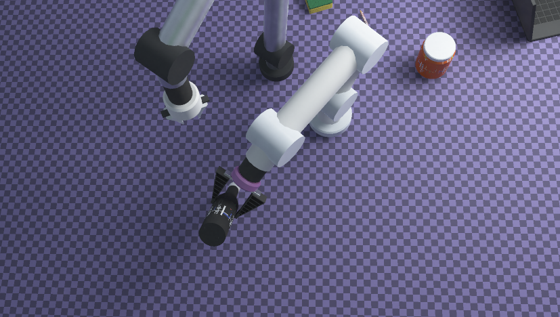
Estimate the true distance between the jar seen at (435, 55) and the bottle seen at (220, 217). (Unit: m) 0.68
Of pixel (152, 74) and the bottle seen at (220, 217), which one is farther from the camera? pixel (152, 74)
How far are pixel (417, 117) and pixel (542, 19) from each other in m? 0.45
